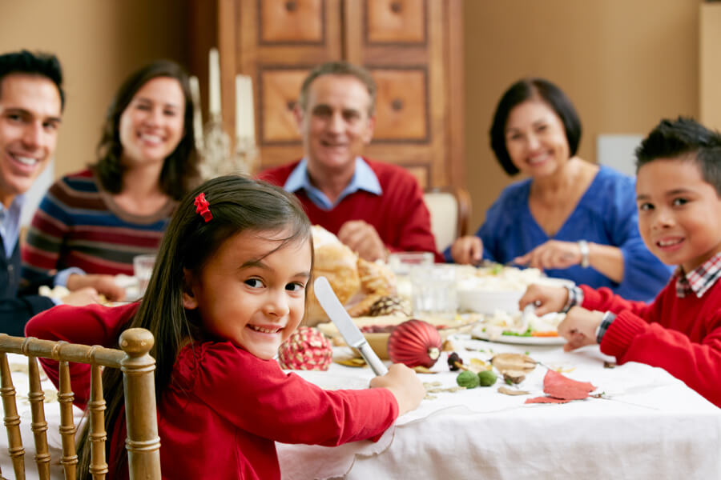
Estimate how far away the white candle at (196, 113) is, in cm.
264.9
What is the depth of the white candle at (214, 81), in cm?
287.7
